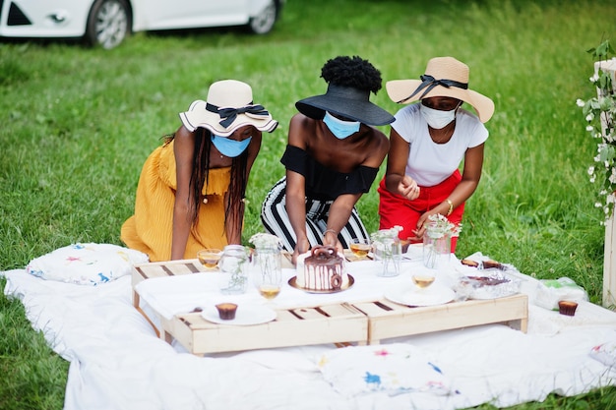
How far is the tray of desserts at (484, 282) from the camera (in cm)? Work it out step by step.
Opposite edges: (455, 286), (521, 283)
Real size ≈ 31.5 cm
Size in the image = √((521 − 455)² + (286 − 283)²) = 66 px
Focal length ≈ 890 px
Distance from the camera = focal length × real size ÷ size in the image = 890 × 31.5 ÷ 66 = 424.8 cm
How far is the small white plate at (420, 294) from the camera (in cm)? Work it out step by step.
Opposite edges: (384, 297), (455, 294)
Real size ≈ 33.1 cm
Size in the image = √((455 − 384)² + (297 − 294)²) = 71 px
Distance from the camera = focal length × real size ÷ size in the image = 890 × 33.1 ÷ 71 = 414.9 cm
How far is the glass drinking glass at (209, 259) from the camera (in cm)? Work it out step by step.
Opposite edges: (197, 255), (221, 255)
Real size ≈ 11.9 cm
Size in the image = 221 − 197 = 24 px
Distance from the camera = focal length × real size ÷ size in the image = 890 × 11.9 ÷ 24 = 441.3 cm
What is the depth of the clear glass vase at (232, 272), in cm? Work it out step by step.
Opposite edges: (234, 244), (234, 294)
Real size ≈ 23.2 cm
Size in the image = 294 − 244 = 50 px
Distance from the camera = focal length × real size ÷ size in the image = 890 × 23.2 ÷ 50 = 413.0 cm
